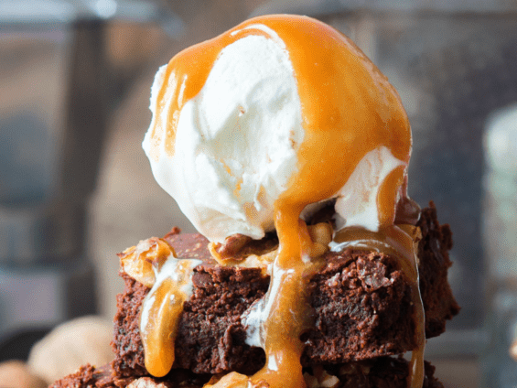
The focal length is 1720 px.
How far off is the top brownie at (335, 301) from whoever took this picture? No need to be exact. It's roughly 319 mm from the lens.
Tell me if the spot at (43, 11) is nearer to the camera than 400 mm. no
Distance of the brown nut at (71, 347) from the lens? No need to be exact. It's roughly 484 mm from the lens.
